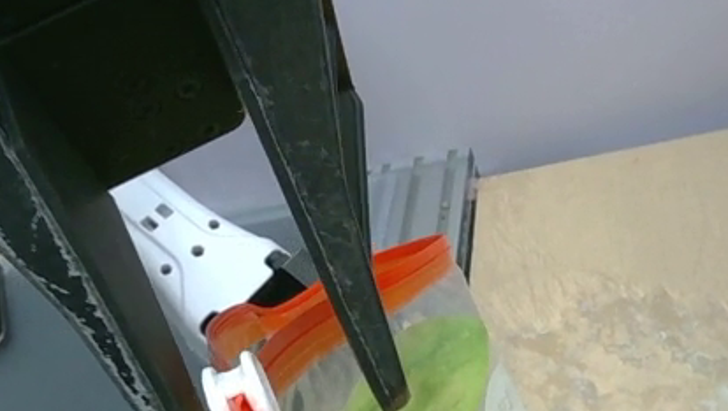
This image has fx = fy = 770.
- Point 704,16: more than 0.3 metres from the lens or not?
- Yes.
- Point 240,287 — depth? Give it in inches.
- Its depth is about 14.5 inches.
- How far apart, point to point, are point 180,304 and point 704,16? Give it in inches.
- Just about 16.3 inches.
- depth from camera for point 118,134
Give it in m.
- Around 0.152 metres.
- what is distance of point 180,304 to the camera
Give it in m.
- Depth: 0.368 metres.
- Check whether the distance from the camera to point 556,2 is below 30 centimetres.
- No.
